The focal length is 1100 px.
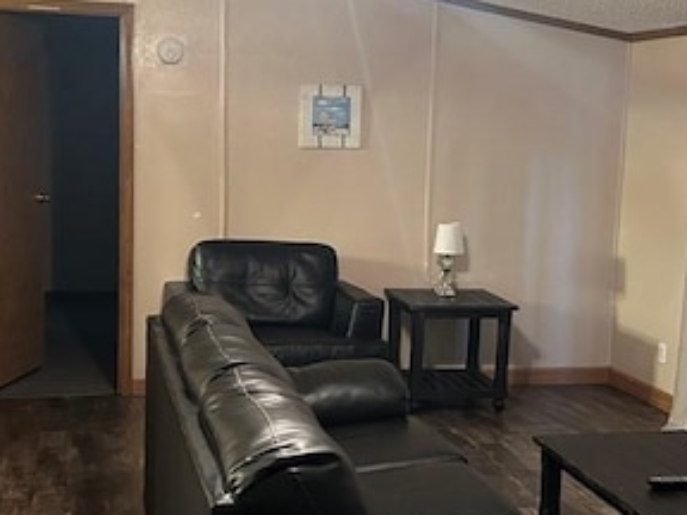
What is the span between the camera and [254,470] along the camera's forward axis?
200cm

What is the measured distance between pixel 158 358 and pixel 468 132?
331cm

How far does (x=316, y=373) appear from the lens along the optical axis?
3.86 meters

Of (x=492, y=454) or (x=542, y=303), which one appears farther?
(x=542, y=303)

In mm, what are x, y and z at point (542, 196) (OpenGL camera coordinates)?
(1165, 354, -6397)

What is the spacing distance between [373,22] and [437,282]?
4.88 feet

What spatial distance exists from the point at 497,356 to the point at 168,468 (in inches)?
129

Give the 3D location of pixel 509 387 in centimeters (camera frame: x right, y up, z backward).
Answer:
(97, -76, -638)

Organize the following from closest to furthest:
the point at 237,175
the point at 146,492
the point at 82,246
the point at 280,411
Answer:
1. the point at 280,411
2. the point at 146,492
3. the point at 237,175
4. the point at 82,246

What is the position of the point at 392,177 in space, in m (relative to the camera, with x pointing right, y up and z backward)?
(0.28, 0.45, -6.21)

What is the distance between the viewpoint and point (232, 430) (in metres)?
2.21

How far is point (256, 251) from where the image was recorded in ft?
18.9

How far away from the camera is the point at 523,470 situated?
480 centimetres

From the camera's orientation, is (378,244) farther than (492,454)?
Yes

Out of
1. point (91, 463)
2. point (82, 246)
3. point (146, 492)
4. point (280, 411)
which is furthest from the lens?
point (82, 246)

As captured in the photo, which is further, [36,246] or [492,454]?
[36,246]

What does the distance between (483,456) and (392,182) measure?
1.84 metres

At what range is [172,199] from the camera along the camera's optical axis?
594cm

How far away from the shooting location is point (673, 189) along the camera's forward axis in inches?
234

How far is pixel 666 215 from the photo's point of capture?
6.01 meters

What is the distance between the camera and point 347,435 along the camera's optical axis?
3628 mm

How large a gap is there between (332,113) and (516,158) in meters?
1.11

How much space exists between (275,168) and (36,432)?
1.90 meters
